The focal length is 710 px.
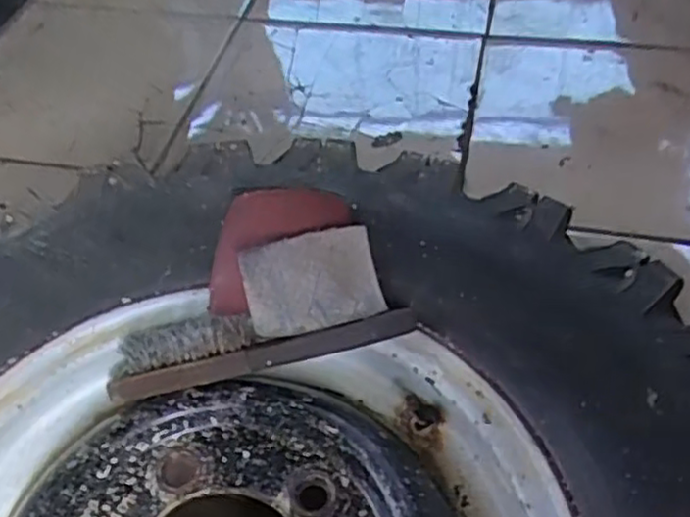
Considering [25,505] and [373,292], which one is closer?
[25,505]

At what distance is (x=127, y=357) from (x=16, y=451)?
0.352ft

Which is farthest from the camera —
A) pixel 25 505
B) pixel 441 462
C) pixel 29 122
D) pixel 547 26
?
pixel 547 26

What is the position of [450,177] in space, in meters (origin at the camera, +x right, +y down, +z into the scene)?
(0.091, -0.070, 0.625)

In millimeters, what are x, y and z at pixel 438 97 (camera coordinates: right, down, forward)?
(133, -230, 1036)

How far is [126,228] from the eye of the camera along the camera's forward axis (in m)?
0.586

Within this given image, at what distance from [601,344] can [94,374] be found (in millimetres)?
371

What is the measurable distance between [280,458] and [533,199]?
11.59 inches

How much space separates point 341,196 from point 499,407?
0.208 m

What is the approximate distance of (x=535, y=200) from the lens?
1.967ft

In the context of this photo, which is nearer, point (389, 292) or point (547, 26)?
point (389, 292)

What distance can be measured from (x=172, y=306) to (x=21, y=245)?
0.133m

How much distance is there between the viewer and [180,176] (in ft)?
2.056

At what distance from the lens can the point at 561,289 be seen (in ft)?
1.723

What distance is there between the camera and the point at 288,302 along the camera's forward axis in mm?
535

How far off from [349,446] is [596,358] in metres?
0.175

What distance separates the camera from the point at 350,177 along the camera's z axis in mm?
611

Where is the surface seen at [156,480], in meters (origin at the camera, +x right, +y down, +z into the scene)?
(-0.131, 0.155, 0.484)

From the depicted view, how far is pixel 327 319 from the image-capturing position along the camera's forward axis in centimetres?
53.0

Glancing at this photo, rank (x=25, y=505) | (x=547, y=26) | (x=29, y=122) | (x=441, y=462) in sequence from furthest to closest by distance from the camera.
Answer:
1. (x=547, y=26)
2. (x=29, y=122)
3. (x=441, y=462)
4. (x=25, y=505)

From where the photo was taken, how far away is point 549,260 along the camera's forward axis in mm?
548

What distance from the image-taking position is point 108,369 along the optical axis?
1.781 ft
